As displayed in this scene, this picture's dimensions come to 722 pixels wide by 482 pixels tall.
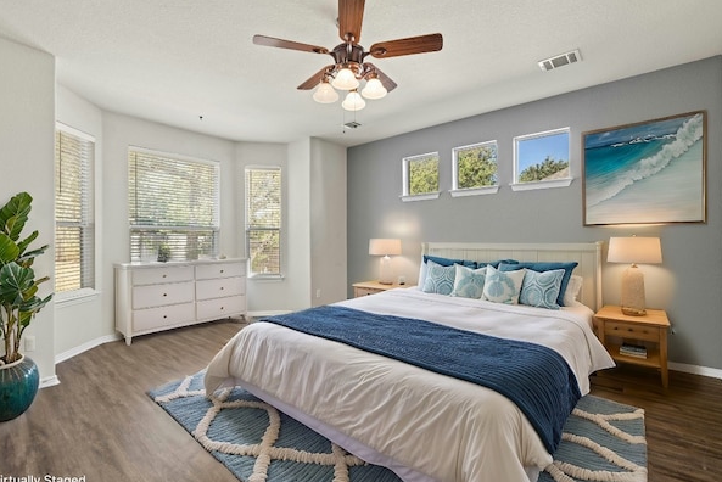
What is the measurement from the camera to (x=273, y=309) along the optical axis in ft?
17.8

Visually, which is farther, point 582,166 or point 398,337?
point 582,166

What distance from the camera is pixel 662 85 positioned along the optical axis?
308cm

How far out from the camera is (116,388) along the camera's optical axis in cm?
282

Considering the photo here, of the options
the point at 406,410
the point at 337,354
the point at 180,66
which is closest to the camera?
the point at 406,410

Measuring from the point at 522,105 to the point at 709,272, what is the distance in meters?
2.34

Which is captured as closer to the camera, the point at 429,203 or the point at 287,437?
the point at 287,437

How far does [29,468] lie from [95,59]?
9.81ft

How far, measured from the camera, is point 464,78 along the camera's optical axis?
10.5 feet

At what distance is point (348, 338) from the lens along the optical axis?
2.17 meters

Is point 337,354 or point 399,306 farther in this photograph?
point 399,306

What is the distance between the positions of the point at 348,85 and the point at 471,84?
1778 mm

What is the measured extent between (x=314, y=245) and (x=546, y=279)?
3216 mm

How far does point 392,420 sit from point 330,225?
400 centimetres

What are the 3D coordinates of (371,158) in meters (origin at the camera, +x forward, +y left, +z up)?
(5.35, -0.17, 1.28)

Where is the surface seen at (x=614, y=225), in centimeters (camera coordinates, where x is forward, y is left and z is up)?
(329, -245, 14)

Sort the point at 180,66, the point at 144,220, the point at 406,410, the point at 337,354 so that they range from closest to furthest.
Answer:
the point at 406,410 < the point at 337,354 < the point at 180,66 < the point at 144,220

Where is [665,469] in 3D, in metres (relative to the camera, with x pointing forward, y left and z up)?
(1.79, -1.62, -1.22)

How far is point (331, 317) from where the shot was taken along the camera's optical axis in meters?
2.69

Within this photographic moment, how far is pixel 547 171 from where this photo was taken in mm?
3724

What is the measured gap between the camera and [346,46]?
2099 millimetres

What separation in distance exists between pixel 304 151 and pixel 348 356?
3938 millimetres

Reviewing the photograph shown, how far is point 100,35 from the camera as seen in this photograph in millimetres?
2578
